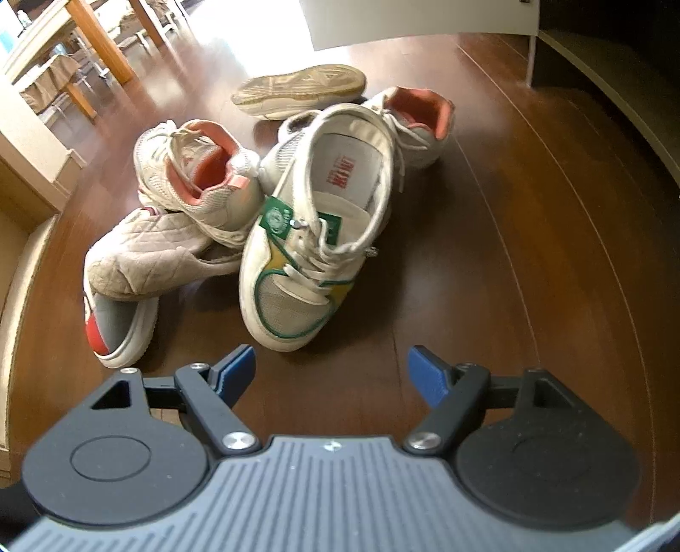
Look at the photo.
The spot at 547,330 appears at a camera distance of 10.5 inches.
The spot at 475,60 appears at a camera distance of 19.9 inches.
The spot at 531,175 appears at a camera distance of 13.9 inches.
